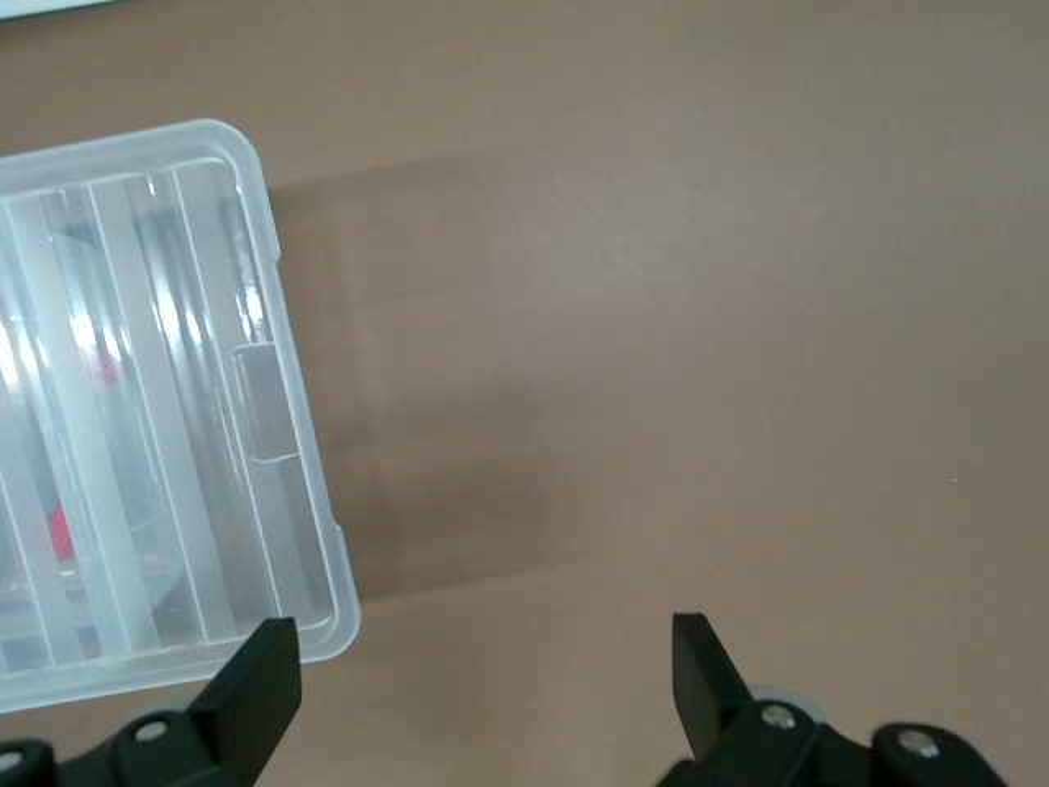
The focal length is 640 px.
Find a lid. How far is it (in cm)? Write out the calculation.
Position in the image: (166, 509)
Endpoints: (93, 141), (183, 678)
Size in pixels = √((183 − 93)² + (678 − 141)²) = 544 px
Physical size ≈ 40.0 cm
Depth = focal length × physical size / size in pixels = 640 × 40.0 / 544 = 47.1 cm
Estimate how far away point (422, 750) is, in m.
0.685
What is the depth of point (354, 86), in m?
0.597
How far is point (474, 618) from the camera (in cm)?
66.5
